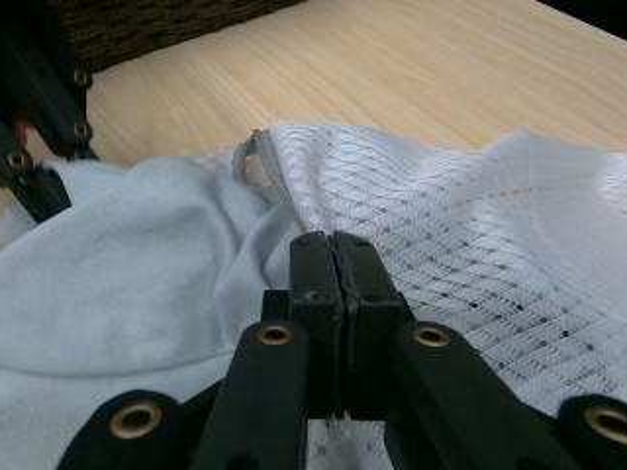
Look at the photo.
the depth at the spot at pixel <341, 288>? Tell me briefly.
Maybe 85 millimetres.
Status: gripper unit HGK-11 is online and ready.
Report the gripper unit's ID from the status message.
HGK-11
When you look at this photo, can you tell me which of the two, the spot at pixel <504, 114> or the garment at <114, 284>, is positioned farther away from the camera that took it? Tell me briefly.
Farther: the spot at pixel <504, 114>
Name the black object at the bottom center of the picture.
A robotic gripper
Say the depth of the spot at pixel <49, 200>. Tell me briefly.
Roughly 155 millimetres.
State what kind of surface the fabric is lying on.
A light wood-grain surface
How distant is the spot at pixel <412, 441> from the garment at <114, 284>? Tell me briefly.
Around 147 millimetres, point to point.
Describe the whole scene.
A black gripper with brass-colored fittings is in the foreground, its jaws closed in front of some fabric. Smooth light blue-gray cloth lies on the left and white mesh cloth on the right, both on a light wood-grain surface. Part of another black mechanical device reaches in from the left, and a dark woven item sits at the top.
